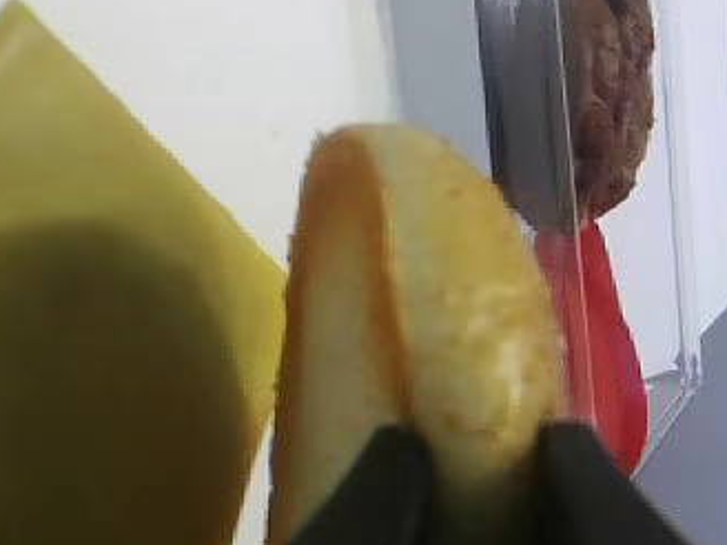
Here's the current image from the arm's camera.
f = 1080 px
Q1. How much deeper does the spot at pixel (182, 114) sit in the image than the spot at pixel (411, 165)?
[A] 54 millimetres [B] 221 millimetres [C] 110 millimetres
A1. C

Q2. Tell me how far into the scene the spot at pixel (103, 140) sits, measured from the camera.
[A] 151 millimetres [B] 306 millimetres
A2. A

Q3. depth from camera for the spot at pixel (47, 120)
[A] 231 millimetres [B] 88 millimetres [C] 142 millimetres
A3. C

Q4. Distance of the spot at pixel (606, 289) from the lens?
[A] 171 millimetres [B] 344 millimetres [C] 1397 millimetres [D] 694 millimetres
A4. B

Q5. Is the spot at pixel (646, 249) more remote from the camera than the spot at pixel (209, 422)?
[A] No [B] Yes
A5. B

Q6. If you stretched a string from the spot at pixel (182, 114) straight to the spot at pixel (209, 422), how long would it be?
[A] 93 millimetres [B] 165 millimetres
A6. A

